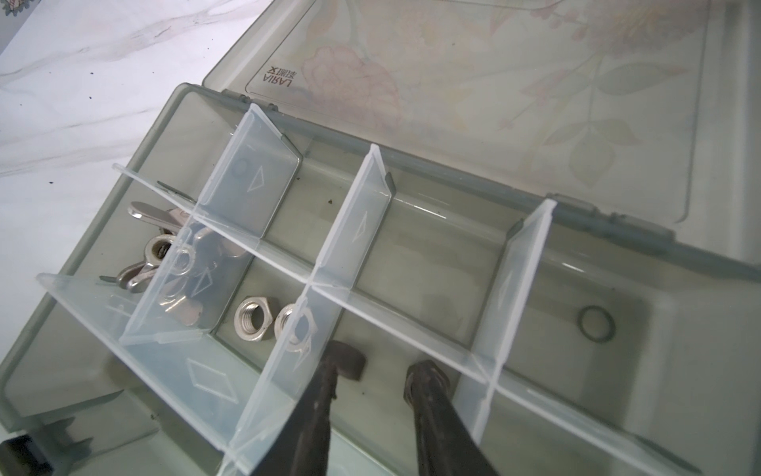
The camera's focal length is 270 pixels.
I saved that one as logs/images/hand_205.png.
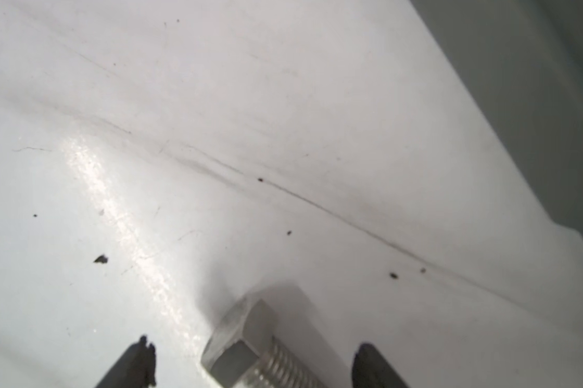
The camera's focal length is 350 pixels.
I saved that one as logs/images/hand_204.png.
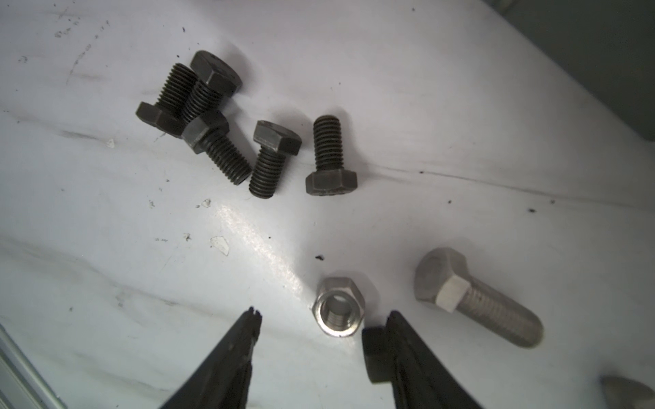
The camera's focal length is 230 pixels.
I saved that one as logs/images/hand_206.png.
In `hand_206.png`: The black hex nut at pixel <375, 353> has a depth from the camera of ten centimetres.
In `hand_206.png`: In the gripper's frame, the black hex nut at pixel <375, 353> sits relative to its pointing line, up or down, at two centimetres down.
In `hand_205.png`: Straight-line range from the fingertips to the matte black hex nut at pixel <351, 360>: five centimetres.
